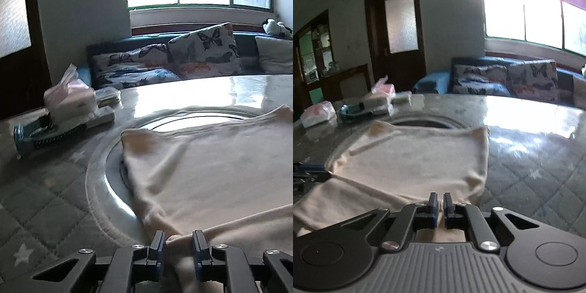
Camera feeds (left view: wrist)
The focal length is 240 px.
farther from camera (the surface at 125,3 vs the surface at 137,176) = The surface at 125,3.
farther from camera (the quilted table cover at pixel 1,210 vs the surface at 74,43) = The surface at 74,43.
farther from camera (the cream garment at pixel 241,175 vs the surface at 147,143) = The surface at 147,143.
farther from camera (the surface at 82,37 vs the surface at 175,109) = The surface at 82,37.
the surface at 107,222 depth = 8 inches.
distance the quilted table cover at pixel 1,210 to the cream garment at pixel 241,175 = 11 inches.
est. distance the surface at 107,222 to the surface at 74,43 = 81 inches.
the surface at 125,3 to the surface at 137,176 straight line = 82 inches.
